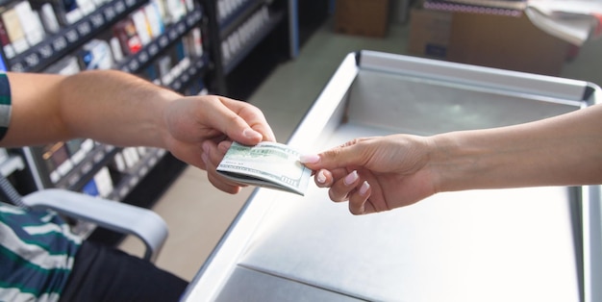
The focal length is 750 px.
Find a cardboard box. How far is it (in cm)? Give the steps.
Pixel: (487, 41)
Endpoints: (412, 28), (565, 55)
Size in the image = √((565 − 412)² + (55 − 28)²) = 155 px
Actual size ≈ 46.0 cm
Depth = focal length × actual size ÷ size in the image = 750 × 46.0 ÷ 155 = 222.6 cm
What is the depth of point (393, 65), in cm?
120.1
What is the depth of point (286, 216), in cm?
100.5
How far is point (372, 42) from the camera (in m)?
2.566
